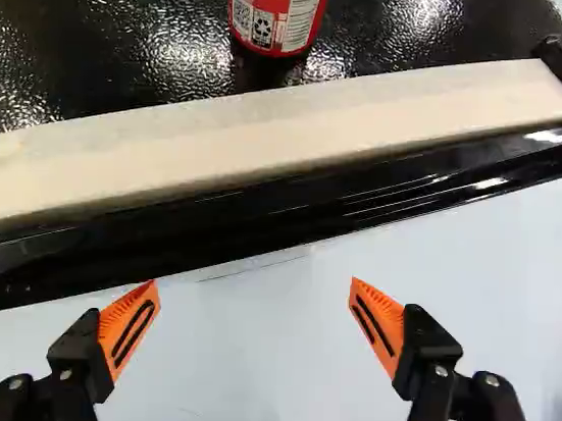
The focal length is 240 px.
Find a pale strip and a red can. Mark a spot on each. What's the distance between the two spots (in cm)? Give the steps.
Pale strip: pixel (254, 137), depth: about 14.3 cm
Red can: pixel (281, 13), depth: about 12.6 cm
Offset in the image plane: about 6.0 cm
Depth offset = 14.3 - 12.6 = 1.7 cm
Total distance = sqrt(offset in the image plane^2 + depth offset^2) = sqrt(6.0^2 + 1.7^2) = 6.2 cm
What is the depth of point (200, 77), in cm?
15.3
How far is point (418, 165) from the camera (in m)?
0.15
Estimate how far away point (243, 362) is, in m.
0.87
